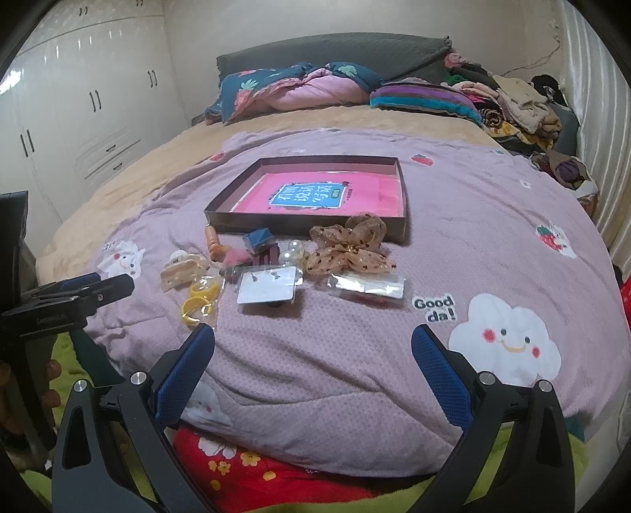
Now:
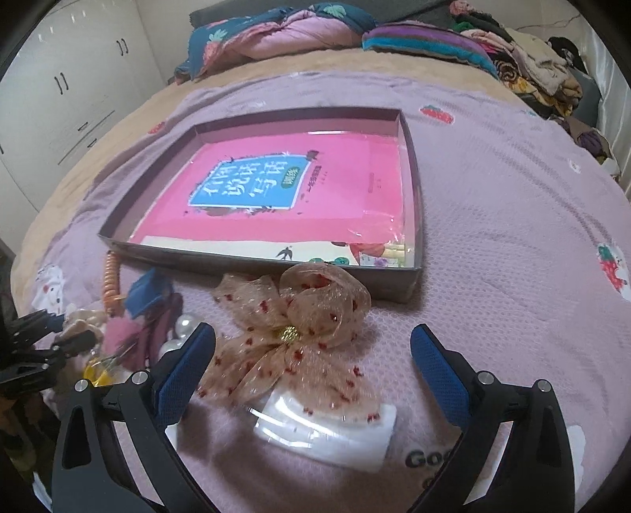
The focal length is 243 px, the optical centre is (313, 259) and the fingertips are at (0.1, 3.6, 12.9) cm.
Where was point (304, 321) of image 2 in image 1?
[358, 237]
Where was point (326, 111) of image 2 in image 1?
[349, 158]
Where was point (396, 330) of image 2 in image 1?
[398, 250]
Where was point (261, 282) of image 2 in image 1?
[335, 226]
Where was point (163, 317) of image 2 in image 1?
[271, 249]
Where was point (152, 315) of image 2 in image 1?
[261, 249]
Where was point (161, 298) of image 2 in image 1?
[270, 239]
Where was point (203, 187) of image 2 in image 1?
[278, 196]
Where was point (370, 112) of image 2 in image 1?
[378, 159]
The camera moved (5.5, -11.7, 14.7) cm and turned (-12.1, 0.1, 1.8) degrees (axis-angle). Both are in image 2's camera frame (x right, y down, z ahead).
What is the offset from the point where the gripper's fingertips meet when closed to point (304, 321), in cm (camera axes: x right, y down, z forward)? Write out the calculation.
Same point in image 1: (358, 237)
Lens distortion: small
Corrected for the turn = (358, 237) rotated by (12.1, -0.1, -1.8) degrees = (358, 182)
Disparity in y = 182 - 321 = -139 px
Pixels from centre = 182 - 259 = -77 px
Depth = (focal length * move down - pixels from centre * move ahead) / disparity = (243 * (-11.7) - (-77) * 14.7) / (-139) = (-2843.1 - (-1131.9)) / (-139) = -1711.2 / (-139) = 12.3 cm
Right of the camera = (x - centre x) * depth / focal length = (304 - 313) * 12.3 / 243 = -0.5 cm
Down from the camera = (y - centre y) * depth / focal length = (321 - 259) * 12.3 / 243 = 3.1 cm
From the fingertips = (right, down, depth) - fingertips = (-0.5, 3.1, 12.3) - (0.1, 3.6, 12.9) = (-0.6, -0.5, -0.6) cm
Is that point where the fingertips would close? yes
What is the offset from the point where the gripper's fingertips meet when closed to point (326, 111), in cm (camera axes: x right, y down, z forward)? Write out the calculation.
Same point in image 1: (349, 158)
Lens distortion: too large to triangulate
Estimated depth: about 26.2 cm
Right of the camera: about 1.6 cm
Down from the camera: about -18.5 cm
From the fingertips = (right, down, depth) - fingertips = (1.6, -18.5, 26.2) - (0.1, 3.6, 12.9) = (1.5, -22.1, 13.3) cm
Is that point where the fingertips would close? no
